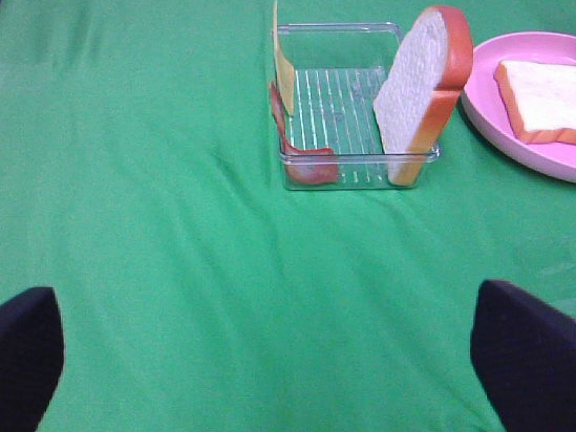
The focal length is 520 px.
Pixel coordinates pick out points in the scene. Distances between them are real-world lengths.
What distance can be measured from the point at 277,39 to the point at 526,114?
246 mm

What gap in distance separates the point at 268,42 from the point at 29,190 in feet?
0.996

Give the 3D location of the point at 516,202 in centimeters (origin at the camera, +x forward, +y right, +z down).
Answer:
(46.3, 19.8, -1.2)

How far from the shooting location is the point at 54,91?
51.7 centimetres

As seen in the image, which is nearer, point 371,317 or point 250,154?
point 371,317

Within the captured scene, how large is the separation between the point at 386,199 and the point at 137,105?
0.860ft

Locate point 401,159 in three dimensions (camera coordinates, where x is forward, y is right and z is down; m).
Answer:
(0.433, 0.094, -0.047)

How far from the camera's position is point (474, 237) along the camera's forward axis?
43.9 cm

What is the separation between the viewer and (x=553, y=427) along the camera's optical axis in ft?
0.319

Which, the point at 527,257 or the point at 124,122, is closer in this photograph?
the point at 527,257

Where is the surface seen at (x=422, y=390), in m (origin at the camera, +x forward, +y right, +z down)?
(0.362, 0.089, 0.116)

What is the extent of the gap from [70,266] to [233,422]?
172mm

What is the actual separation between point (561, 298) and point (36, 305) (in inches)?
15.78

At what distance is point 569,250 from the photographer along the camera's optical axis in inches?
17.17

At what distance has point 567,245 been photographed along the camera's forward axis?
439mm

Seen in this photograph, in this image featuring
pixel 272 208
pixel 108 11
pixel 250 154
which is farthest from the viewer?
pixel 108 11

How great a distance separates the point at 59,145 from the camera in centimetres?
47.5

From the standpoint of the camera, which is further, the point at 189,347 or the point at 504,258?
the point at 504,258

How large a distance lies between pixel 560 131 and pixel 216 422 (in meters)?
0.392

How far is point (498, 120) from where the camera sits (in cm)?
51.8

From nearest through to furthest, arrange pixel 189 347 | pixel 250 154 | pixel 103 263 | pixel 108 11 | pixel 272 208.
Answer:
1. pixel 189 347
2. pixel 103 263
3. pixel 272 208
4. pixel 250 154
5. pixel 108 11

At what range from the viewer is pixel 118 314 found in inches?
14.97

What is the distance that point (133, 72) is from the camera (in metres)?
0.541
